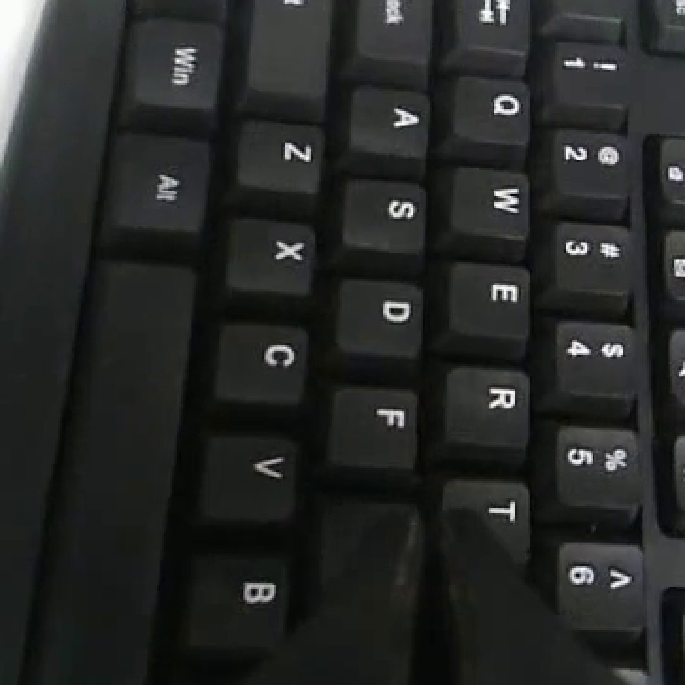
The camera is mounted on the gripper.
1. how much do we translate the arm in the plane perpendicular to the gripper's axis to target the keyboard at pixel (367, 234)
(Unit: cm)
1.0 centimetres to the left and 3.8 centimetres up
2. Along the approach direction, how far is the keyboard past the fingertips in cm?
6.0 centimetres
